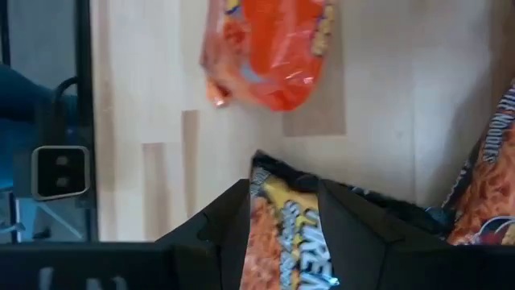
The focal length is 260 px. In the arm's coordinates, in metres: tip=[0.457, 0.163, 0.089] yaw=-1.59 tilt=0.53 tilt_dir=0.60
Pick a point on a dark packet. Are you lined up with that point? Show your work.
Dark packet: at (281, 241)
Going straight down, the gripper lands at: (308, 181)
Error right in the picture ≈ -0.015 m
Error up in the picture ≈ -0.036 m
Picture right, in the arm's axes = (cos(yaw), sin(yaw)) = (cos(-1.59), sin(-1.59)) = (-0.019, -1.000)
Picture up, in the arm's axes = (-sin(yaw), cos(yaw)) = (1.000, -0.019)
Move = error right × picture right + error up × picture up = -0.015 × (-0.019, -1.000) + (-0.036) × (1.000, -0.019) = (-0.036, 0.016) m
New position = tip + move = (0.457, 0.163) + (-0.036, 0.016) = (0.421, 0.179) m
Distance to move = √((-0.036)² + 0.016²) = 0.039 m
Lined up (within 0.02 m)? 0.039 ≥ 0.02, so no
